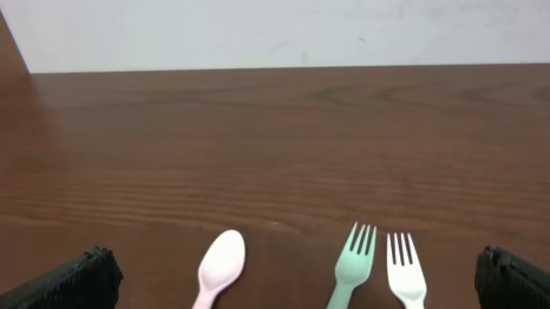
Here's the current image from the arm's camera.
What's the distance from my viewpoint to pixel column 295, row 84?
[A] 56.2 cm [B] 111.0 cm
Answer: A
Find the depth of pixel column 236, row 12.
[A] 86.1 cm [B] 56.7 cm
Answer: B
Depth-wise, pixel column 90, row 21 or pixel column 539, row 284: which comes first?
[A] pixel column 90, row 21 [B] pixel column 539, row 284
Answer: B
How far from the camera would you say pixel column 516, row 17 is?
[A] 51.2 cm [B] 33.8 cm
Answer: A
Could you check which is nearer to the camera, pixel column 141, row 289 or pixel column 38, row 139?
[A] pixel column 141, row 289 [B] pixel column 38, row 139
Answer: A
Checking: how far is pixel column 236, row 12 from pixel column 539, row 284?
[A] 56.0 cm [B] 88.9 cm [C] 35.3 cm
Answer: A
